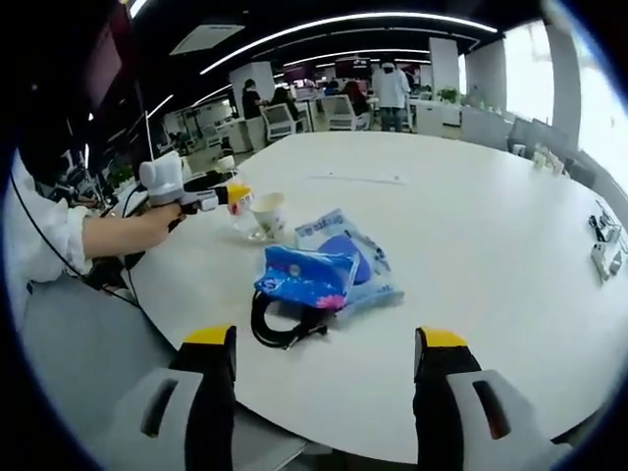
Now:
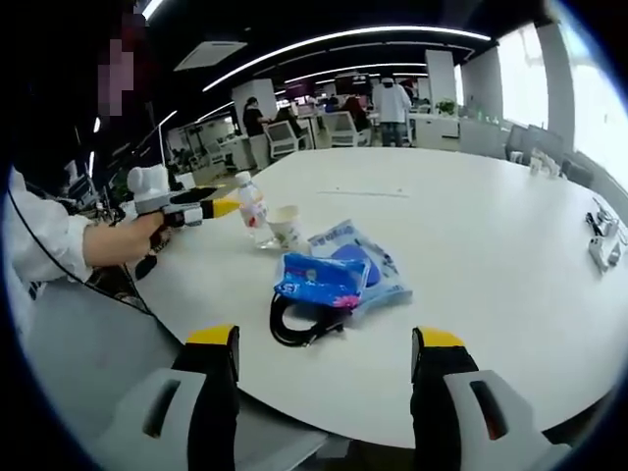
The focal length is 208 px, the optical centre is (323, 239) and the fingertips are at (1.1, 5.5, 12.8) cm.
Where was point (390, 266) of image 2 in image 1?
[381, 261]
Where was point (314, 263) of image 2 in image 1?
[298, 258]
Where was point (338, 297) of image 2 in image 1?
[321, 297]
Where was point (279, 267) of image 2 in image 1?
[260, 261]
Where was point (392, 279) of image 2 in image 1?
[384, 277]
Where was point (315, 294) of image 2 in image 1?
[298, 293]
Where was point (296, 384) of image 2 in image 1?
[278, 388]
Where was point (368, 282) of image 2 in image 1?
[356, 280]
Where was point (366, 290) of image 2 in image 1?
[354, 288]
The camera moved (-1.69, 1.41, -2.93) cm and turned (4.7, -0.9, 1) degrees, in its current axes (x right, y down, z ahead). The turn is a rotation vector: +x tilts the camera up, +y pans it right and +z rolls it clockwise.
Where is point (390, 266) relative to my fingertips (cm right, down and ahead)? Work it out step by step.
In image 1: (381, 261)
Lens distortion: too large to triangulate
Depth by eye ≈ 34.8 cm
Right of the camera ≈ 11.7 cm
Down from the camera ≈ 4.8 cm
From the fingertips = (right, down, depth) − fingertips = (11.7, 4.8, 34.8) − (1.1, 5.5, 12.8) = (10.6, -0.7, 22.0) cm
Between the fingers? no
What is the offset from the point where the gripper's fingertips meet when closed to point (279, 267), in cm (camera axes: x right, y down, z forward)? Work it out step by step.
In image 1: (260, 261)
Lens distortion: small
Corrected for the turn = (260, 261) rotated by (-4.7, 0.9, -1) degrees = (263, 279)
Parallax in x = 263 − 279 = -16 px
Pixels from centre = 263 − 323 = -60 px
Depth = (focal length × move right − pixels from centre × move ahead) ÷ parallax = (208 × (-1.69) − (-60) × (-2.93)) ÷ (-16) = (-351.52 − 175.8) ÷ (-16) = -527.32 ÷ (-16) = 33.0 cm
Right of the camera ≈ -7.2 cm
Down from the camera ≈ 4.6 cm
From the fingertips = (right, down, depth) − fingertips = (-7.2, 4.6, 33.0) − (1.1, 5.5, 12.8) = (-8.3, -0.9, 20.2) cm
Between the fingers? no
